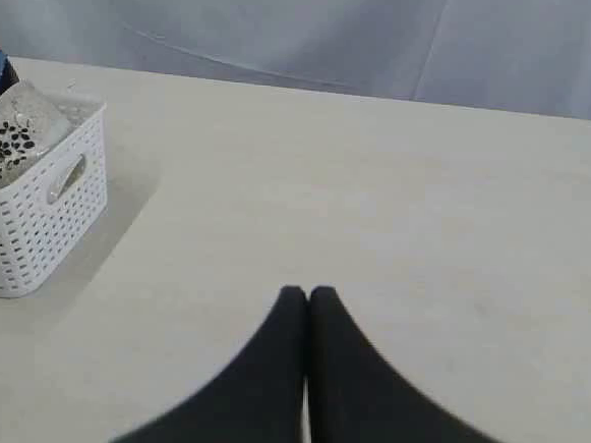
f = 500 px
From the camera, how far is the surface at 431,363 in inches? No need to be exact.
About 13 inches
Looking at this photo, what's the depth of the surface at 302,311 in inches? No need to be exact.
About 4 inches
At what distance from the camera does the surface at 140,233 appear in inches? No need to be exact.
About 16 inches
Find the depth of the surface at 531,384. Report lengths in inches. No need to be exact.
About 13 inches
